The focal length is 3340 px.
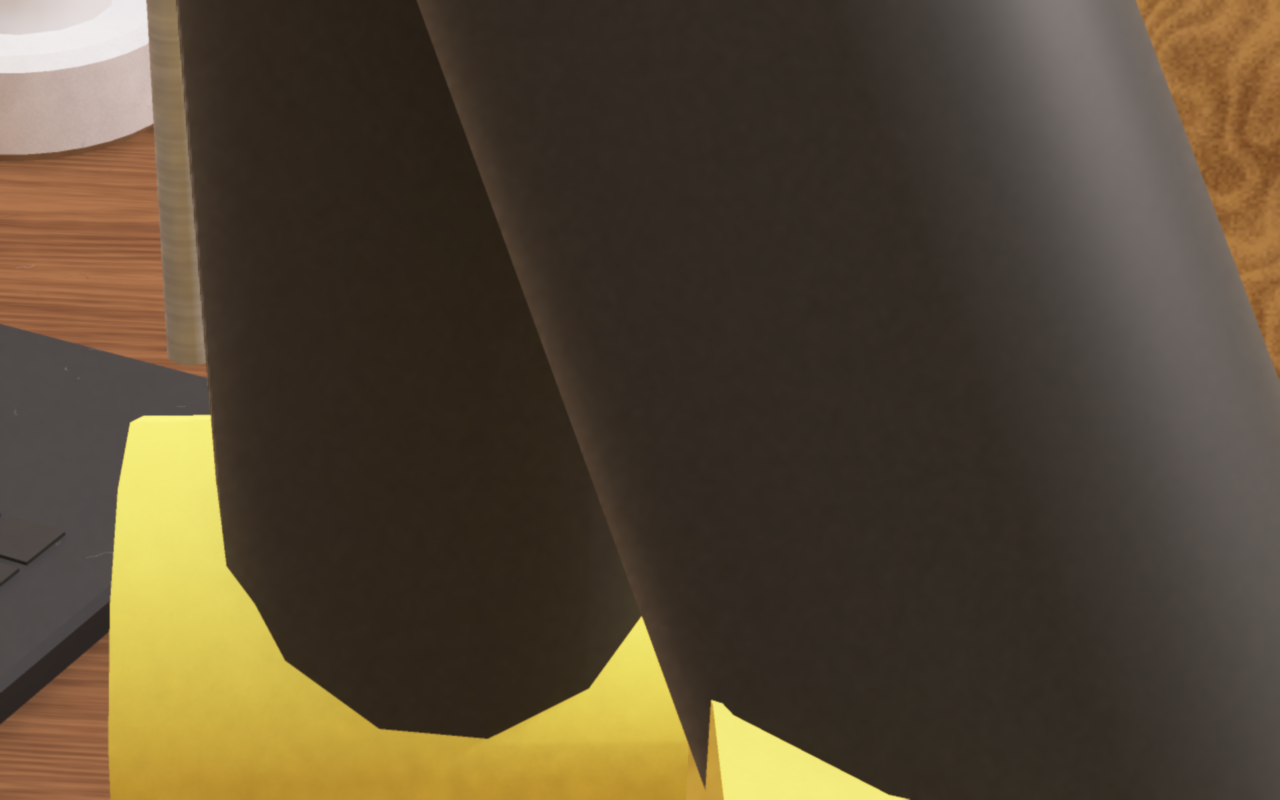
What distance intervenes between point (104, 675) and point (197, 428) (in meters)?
0.23

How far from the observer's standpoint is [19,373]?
885 millimetres

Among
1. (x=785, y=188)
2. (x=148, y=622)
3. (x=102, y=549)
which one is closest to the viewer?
(x=785, y=188)

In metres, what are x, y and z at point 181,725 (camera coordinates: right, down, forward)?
(-0.072, 0.051, 0.529)

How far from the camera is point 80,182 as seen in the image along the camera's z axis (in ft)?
3.33

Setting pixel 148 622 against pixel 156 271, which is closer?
pixel 148 622

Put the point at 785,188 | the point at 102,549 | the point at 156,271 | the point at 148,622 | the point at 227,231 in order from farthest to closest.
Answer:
the point at 156,271 > the point at 102,549 > the point at 148,622 > the point at 227,231 > the point at 785,188

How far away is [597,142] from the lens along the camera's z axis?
35.6 centimetres

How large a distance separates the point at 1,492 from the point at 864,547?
51.7cm

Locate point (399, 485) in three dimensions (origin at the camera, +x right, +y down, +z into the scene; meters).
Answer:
(-0.036, 0.013, 0.494)

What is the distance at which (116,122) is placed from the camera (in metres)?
1.03

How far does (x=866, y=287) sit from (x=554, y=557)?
0.17m

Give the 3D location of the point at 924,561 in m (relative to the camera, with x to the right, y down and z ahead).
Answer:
(0.029, 0.017, 0.345)

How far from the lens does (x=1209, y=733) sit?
34.4cm

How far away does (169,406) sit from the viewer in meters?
0.87

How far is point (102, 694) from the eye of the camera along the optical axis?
2.541ft

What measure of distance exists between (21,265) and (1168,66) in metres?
0.47

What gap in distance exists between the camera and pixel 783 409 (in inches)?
13.72

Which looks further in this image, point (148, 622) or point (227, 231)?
point (148, 622)

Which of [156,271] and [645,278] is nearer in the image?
[645,278]

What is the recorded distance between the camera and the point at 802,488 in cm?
34.8

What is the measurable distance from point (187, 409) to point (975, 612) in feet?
1.80

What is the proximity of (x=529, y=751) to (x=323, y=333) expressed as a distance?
88 mm
